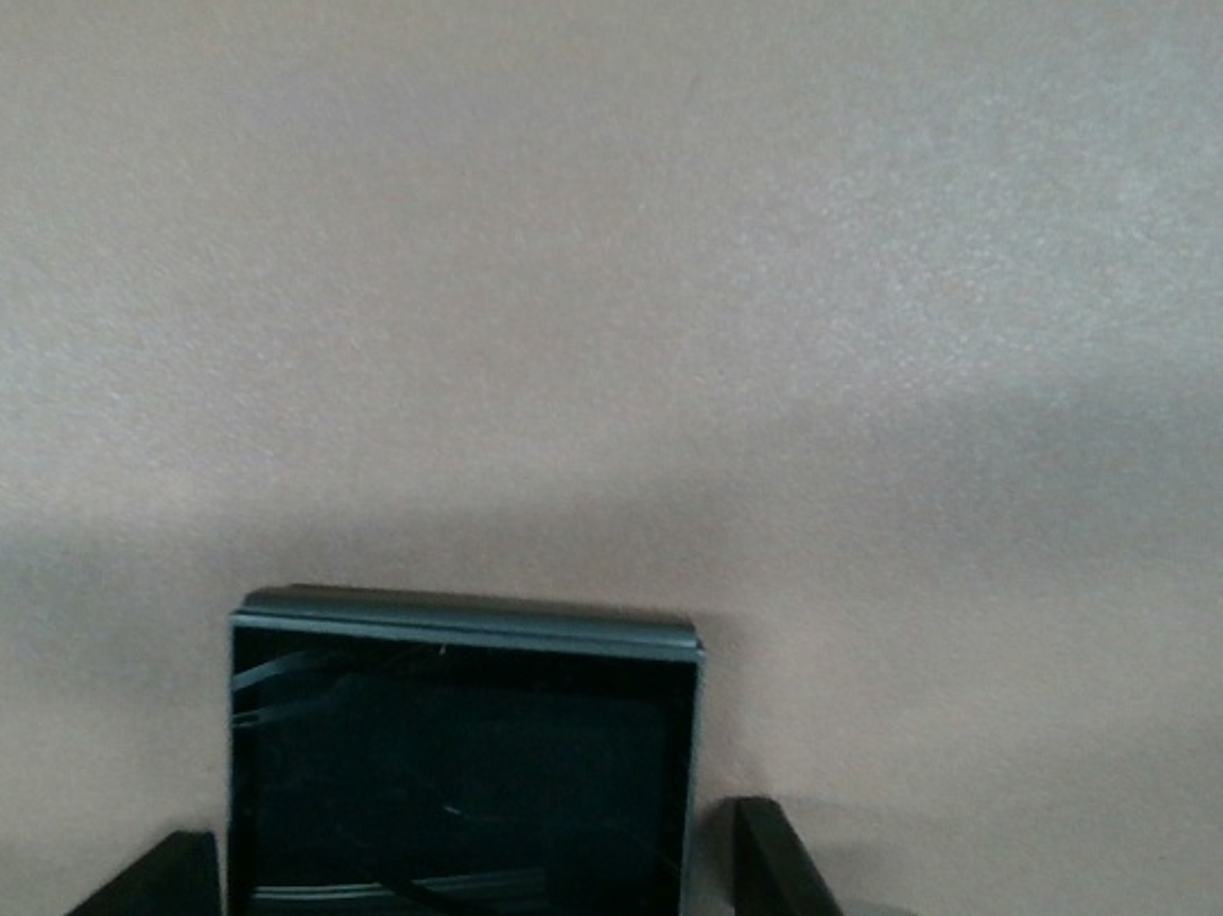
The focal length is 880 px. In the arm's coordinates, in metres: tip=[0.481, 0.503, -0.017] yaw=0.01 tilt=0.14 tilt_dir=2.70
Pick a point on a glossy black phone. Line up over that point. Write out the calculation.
Glossy black phone: pixel (460, 837)
Going straight down, the gripper lands at: (474, 819)
Gap right in the picture ~ 0.003 m
Gap up in the picture ~ 0.010 m (measured in the arm's xy plane; from this camera angle, the point appears below the landing spot)
Picture right, in the arm's axes = (cos(yaw), sin(yaw)) = (cos(0.01), sin(0.01)) = (1.000, 0.010)
Picture up, in the arm's axes = (-sin(yaw), cos(yaw)) = (-0.010, 1.000)
Move = gap right * picture right + gap up * picture up = 0.003 * (1.000, 0.010) + 0.010 * (-0.010, 1.000) = (0.003, 0.010) m
Target = tip + move = (0.481, 0.503) + (0.003, 0.010) = (0.484, 0.513) m
Length of the move = sqrt(0.003**2 + 0.010**2) = 0.010 m
Lined up to begin with (within 0.02 m)? 0.010 < 0.02, so yes
